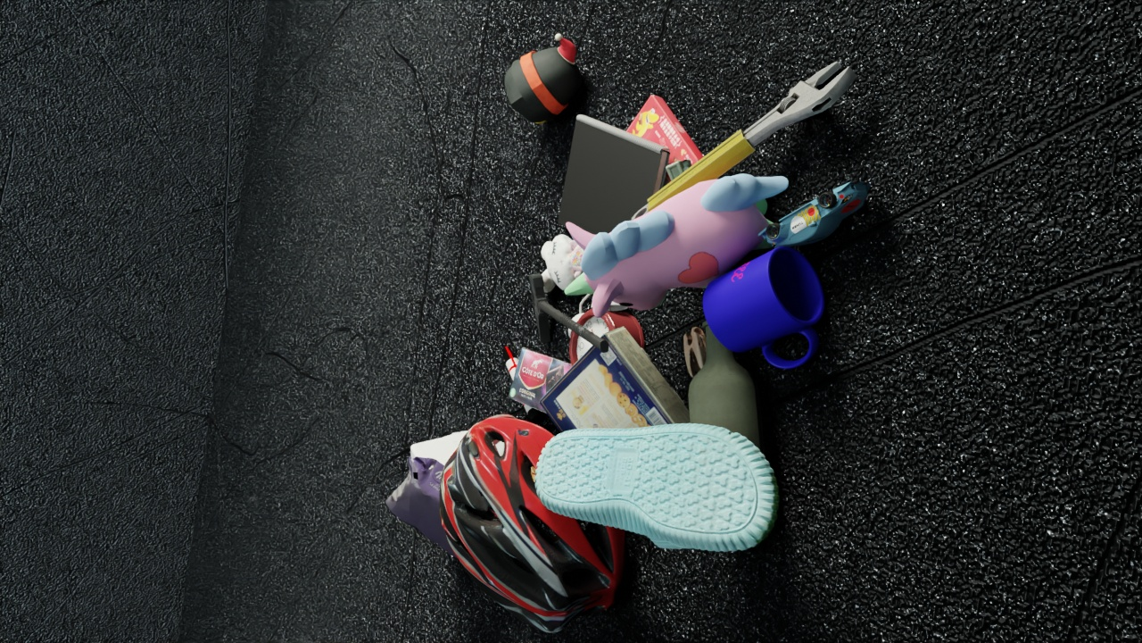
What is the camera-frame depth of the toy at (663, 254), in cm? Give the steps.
Edge pixels: (580, 245), (788, 181)
Actual span across the line of sight ≈ 22.1 cm
Apparent span = √((788 - 580)² + (245 - 181)²) = 218 px
Focal length ≈ 820 px
Depth = focal length × actual span / apparent span = 820 × 22.1 / 218 = 83.1 cm
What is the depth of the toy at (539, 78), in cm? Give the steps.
Edge pixels: (506, 96), (576, 52)
Actual span across the line of sight ≈ 11.6 cm
Apparent span = √((576 - 506)² + (96 - 52)²) = 83 px
Depth = focal length × actual span / apparent span = 820 × 11.6 / 83 = 114.6 cm
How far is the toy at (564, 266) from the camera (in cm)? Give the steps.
Edge pixels: (564, 233), (564, 290)
Actual span across the line of sight ≈ 7.7 cm
Apparent span = 290 - 233 = 57 px
Depth = focal length × actual span / apparent span = 820 × 7.7 / 57 = 110.8 cm
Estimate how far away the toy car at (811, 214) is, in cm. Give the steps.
Edge pixels: (765, 243), (868, 185)
Actual span across the line of sight ≈ 11.0 cm
Apparent span = √((868 - 765)² + (243 - 185)²) = 118 px
Depth = focal length × actual span / apparent span = 820 × 11.0 / 118 = 76.4 cm
